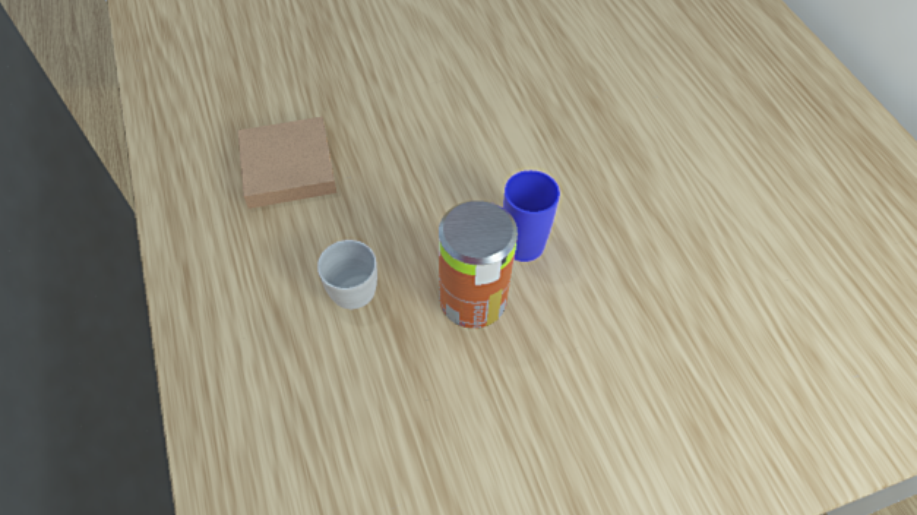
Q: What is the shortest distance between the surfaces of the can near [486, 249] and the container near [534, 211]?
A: around 2.7 centimeters
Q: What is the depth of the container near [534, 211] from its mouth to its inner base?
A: around 8.4 centimeters
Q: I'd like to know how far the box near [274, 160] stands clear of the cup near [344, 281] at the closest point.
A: around 9.6 centimeters
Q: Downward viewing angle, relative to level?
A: around 57 degrees
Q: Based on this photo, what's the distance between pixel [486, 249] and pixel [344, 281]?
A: around 18.3 centimeters
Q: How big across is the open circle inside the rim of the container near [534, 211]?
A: around 4.8 centimeters
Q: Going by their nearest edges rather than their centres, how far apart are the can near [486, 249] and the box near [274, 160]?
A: around 16.3 centimeters
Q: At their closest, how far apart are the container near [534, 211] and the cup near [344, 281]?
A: around 12.8 centimeters
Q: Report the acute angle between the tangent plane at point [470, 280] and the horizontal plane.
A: around 90 degrees
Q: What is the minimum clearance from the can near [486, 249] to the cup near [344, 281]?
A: around 5.9 centimeters
